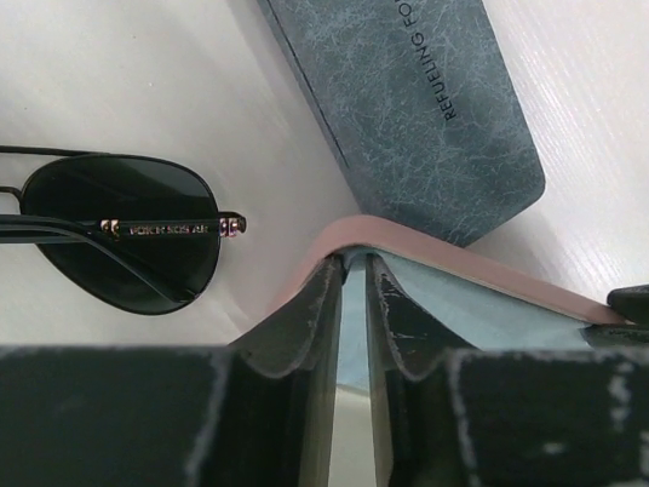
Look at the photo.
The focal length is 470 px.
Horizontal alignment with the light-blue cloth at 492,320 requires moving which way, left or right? right
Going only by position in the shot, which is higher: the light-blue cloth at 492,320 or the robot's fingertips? the robot's fingertips
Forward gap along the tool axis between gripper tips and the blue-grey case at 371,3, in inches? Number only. 2.7
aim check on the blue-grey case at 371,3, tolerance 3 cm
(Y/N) N
